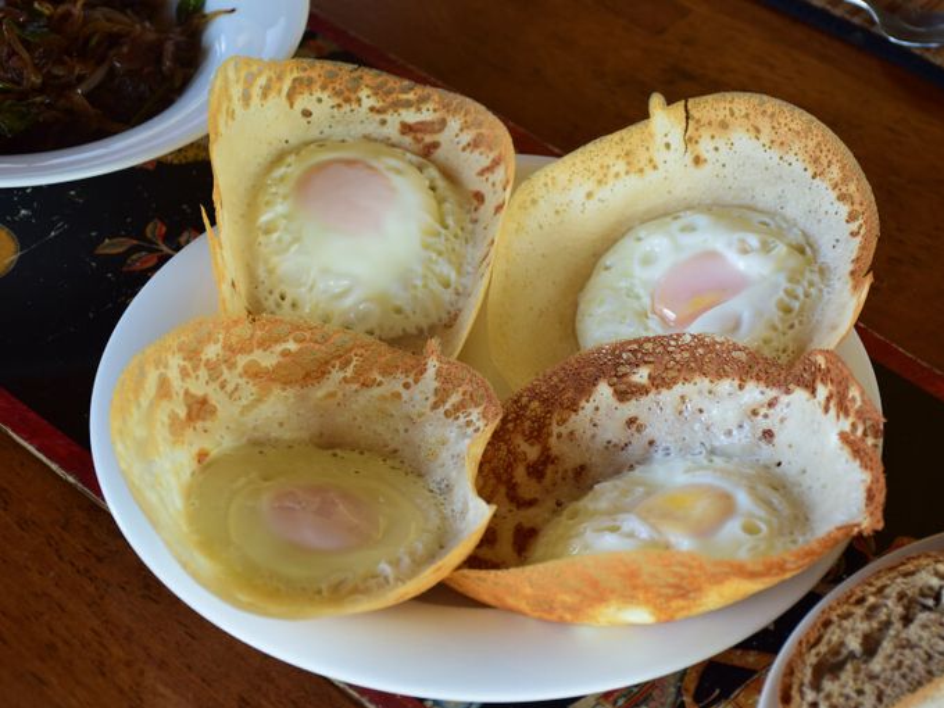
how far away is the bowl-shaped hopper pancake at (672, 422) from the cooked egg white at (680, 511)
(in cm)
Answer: Just about 5.1 cm.
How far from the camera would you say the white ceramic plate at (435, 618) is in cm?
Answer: 70.7 cm.
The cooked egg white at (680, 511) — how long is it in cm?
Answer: About 9.6 cm.
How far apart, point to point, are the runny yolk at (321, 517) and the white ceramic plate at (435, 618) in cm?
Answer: The distance is about 5.5 cm.
